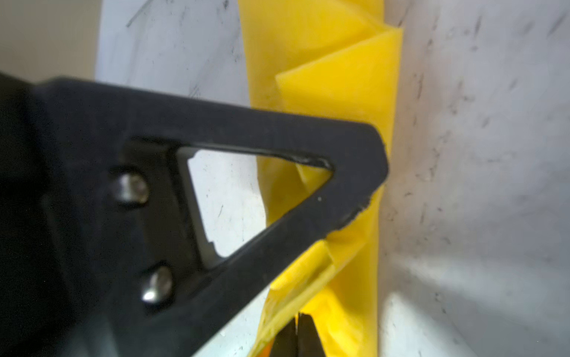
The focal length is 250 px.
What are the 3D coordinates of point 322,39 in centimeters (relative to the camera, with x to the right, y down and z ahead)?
(1.2, -4.1, 8.0)

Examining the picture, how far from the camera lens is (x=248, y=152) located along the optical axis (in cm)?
6.5

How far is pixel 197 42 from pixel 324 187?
179 millimetres

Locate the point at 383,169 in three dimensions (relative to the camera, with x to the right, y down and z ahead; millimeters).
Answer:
(27, -2, 68)

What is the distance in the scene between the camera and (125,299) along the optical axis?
0.05m

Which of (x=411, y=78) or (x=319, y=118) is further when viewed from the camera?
(x=411, y=78)

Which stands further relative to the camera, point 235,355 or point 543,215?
point 235,355

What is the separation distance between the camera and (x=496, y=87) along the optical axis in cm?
7.0

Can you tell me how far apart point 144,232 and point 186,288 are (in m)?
0.02

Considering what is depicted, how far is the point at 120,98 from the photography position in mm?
55

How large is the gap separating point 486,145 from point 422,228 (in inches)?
1.29

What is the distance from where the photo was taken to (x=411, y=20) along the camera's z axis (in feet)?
0.28

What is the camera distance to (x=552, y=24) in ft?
0.20

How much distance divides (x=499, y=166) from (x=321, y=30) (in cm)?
6.6

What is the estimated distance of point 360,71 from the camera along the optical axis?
0.07 m

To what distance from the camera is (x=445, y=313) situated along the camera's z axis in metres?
0.09

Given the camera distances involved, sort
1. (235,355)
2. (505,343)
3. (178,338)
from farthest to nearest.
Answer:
(235,355) > (505,343) > (178,338)

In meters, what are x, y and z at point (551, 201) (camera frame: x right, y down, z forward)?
(0.072, 0.006, 0.065)

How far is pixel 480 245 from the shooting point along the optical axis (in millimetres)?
78

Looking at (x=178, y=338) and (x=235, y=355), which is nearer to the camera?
(x=178, y=338)

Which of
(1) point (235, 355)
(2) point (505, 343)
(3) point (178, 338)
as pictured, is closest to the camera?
(3) point (178, 338)
